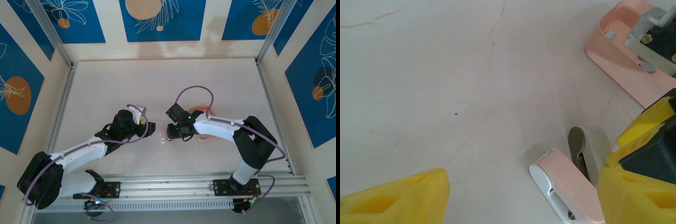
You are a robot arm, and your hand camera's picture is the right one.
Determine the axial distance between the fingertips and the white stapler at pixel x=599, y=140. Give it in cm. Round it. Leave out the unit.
10

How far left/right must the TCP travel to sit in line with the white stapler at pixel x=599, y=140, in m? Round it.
0.07 to the right

